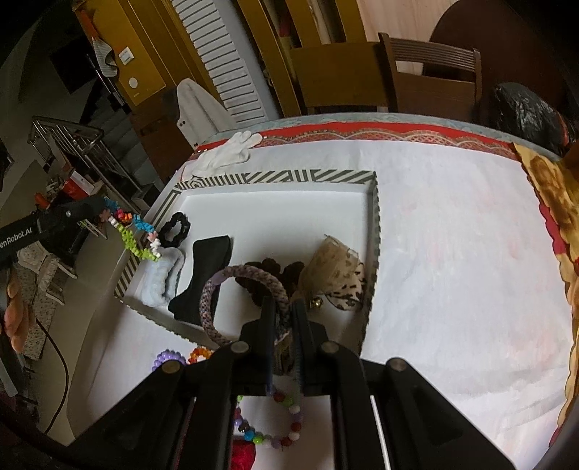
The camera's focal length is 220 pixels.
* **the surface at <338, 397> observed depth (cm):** 5.2
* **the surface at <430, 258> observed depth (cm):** 19.5
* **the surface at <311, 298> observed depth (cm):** 18.7
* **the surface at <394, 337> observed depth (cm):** 16.8
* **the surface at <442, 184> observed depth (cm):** 23.7
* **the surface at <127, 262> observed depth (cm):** 28.4
